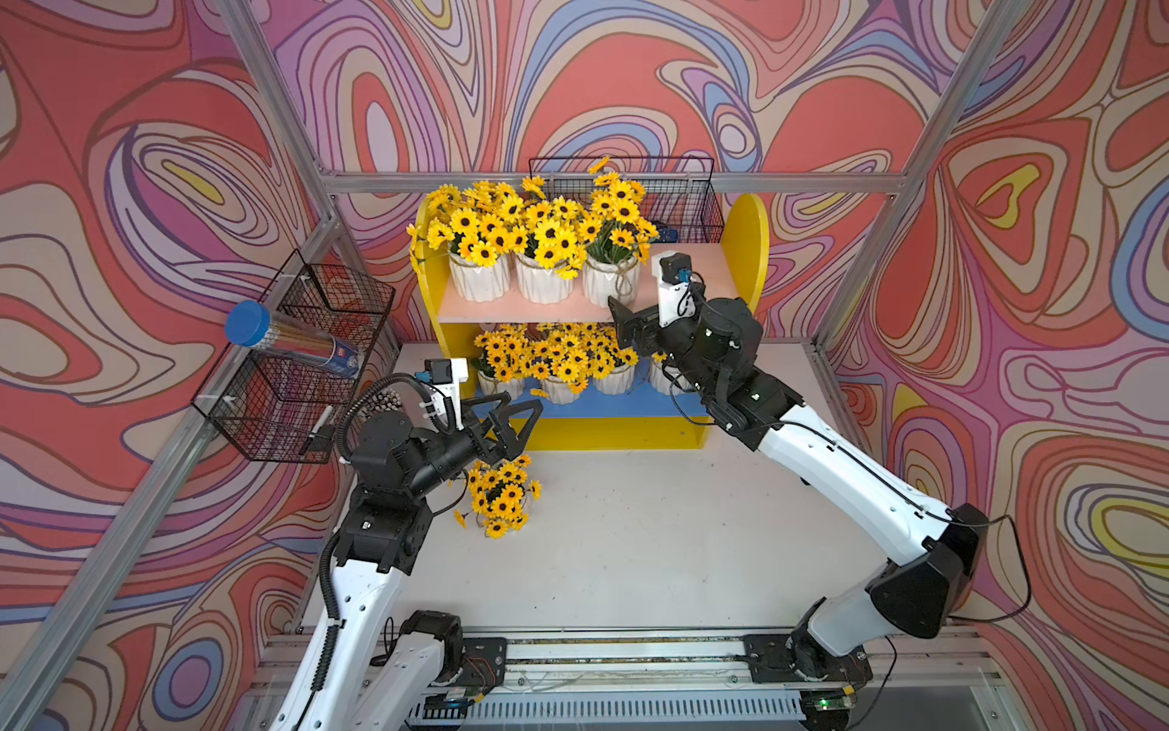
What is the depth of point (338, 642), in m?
0.42
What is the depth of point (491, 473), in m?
0.82
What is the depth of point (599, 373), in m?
0.85
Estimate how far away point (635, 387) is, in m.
0.94
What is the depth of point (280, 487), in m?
0.81
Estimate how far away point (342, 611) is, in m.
0.44
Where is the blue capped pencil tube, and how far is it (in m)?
(291, 339), 0.674 m
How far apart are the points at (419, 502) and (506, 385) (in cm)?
39.2
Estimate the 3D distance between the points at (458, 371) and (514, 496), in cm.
30.3
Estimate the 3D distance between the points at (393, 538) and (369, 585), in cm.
4.9
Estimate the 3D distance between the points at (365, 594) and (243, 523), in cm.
44.4
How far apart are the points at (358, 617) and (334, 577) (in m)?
0.05
